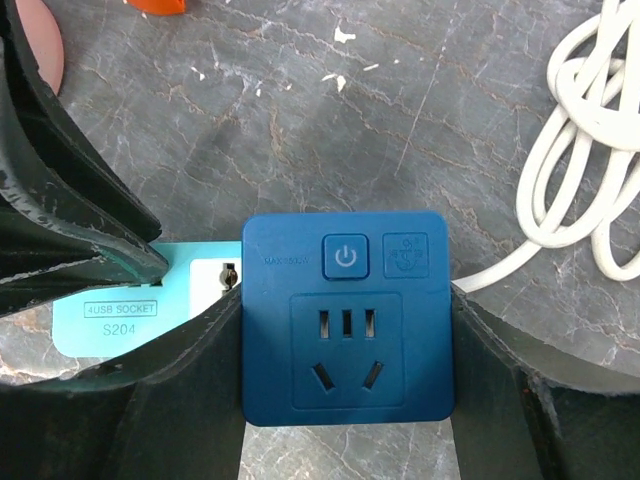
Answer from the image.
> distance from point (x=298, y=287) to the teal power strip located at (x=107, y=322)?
roughly 112 millimeters
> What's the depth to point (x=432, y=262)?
119 millimeters.
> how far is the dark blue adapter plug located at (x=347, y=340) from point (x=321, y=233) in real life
~31 millimeters
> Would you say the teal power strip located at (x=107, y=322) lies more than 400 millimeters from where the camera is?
nope
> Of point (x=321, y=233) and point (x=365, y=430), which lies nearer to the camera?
That's point (x=321, y=233).
